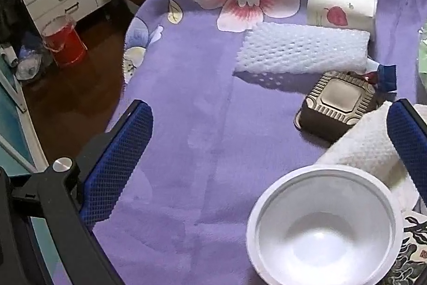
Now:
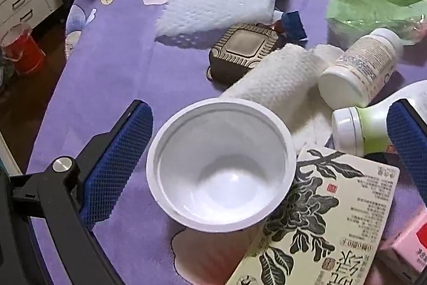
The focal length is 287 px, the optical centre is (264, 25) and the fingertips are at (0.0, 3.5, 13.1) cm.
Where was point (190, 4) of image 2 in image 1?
[275, 40]
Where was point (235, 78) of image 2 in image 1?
[327, 130]
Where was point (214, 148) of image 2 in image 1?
[307, 206]
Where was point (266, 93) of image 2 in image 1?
[370, 157]
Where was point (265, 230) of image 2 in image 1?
out of view
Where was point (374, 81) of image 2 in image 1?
out of view
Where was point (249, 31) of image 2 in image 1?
[344, 82]
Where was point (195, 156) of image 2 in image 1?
[289, 216]
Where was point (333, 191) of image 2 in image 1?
[425, 257]
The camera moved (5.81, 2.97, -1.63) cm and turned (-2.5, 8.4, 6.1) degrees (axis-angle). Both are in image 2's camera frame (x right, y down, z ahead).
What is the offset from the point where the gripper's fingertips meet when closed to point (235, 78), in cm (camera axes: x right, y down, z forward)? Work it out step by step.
Same point in image 1: (327, 130)
Lens distortion: too large to triangulate
Depth ≈ 26.7 cm
Right of the camera = (x − centre x) × depth / focal length = (235 − 264) × 26.7 / 287 = -2.7 cm
Down from the camera = (y − centre y) × depth / focal length = (78 − 25) × 26.7 / 287 = 4.9 cm
From the fingertips = (right, down, depth) − fingertips = (-2.7, 4.9, 26.7) − (0.0, 3.5, 13.1) = (-2.7, 1.4, 13.6) cm
Between the fingers? no
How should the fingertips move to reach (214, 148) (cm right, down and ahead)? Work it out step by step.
Same point in image 1: (307, 206)
Lens distortion: too large to triangulate
Depth ≈ 20.7 cm
Right of the camera ≈ -4.0 cm
Down from the camera ≈ 9.6 cm
From the fingertips = (right, down, depth) − fingertips = (-4.0, 9.6, 20.7) − (0.0, 3.5, 13.1) = (-4.0, 6.1, 7.6) cm
Between the fingers? no
